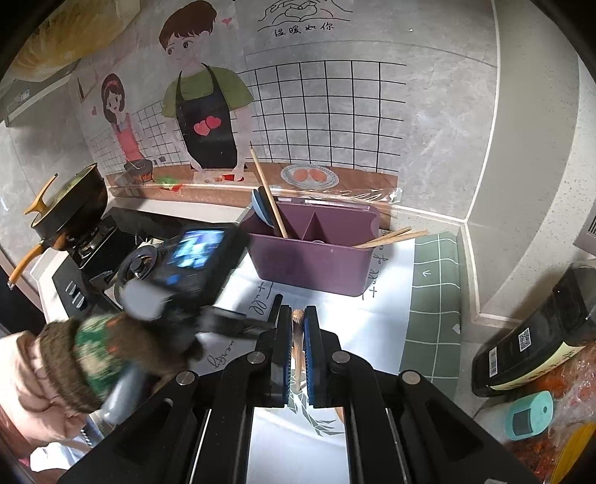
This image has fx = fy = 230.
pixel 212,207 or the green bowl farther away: Not in view
can see the caddy: Yes
